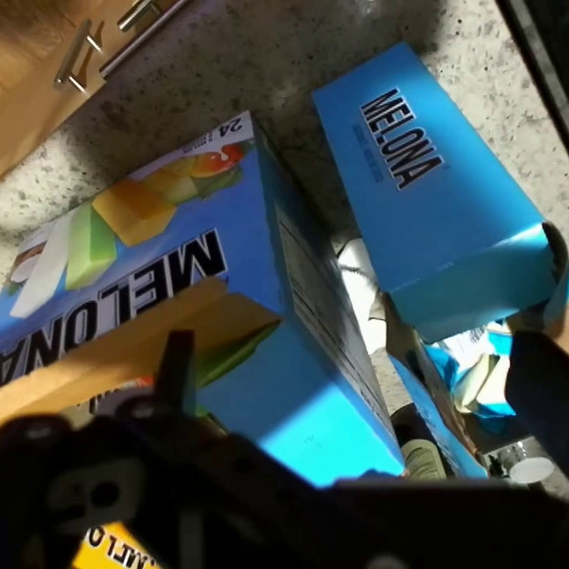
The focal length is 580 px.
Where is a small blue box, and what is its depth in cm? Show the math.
Location: (448, 218)
Opposite edges: (354, 215), (500, 163)
Apparent span = sqrt((500 - 354)^2 + (215 - 163)^2) = 155 px
Actual span: about 6.6 cm
Depth = focal length * actual span / apparent span = 580 * 6.6 / 155 = 24.7 cm
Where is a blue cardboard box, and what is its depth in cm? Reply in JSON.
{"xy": [202, 218], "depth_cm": 32.6}
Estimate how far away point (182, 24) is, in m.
0.367
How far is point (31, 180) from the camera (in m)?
0.433
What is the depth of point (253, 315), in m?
0.229
